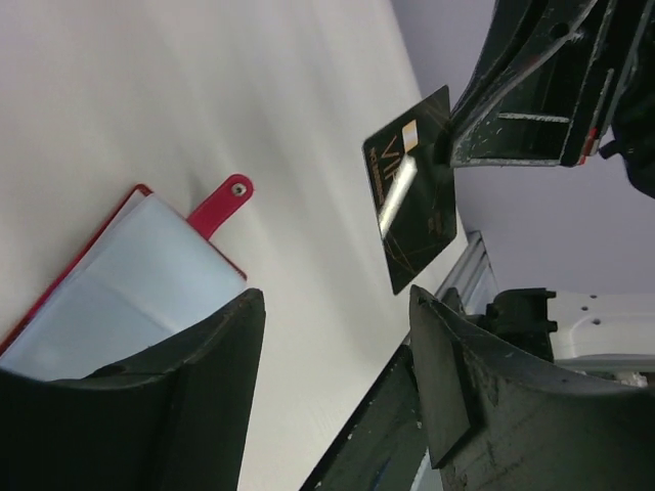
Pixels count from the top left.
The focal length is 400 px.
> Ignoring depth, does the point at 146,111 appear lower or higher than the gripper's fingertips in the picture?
In the picture, the point at 146,111 appears higher than the gripper's fingertips.
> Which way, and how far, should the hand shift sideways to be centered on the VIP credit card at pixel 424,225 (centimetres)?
Around 4.1 cm to the right.
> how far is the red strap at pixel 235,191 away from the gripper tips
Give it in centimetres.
The red strap at pixel 235,191 is 16.8 cm away.
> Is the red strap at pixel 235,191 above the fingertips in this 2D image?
Yes.
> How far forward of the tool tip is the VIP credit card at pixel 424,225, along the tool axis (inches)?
1.8 in forward.
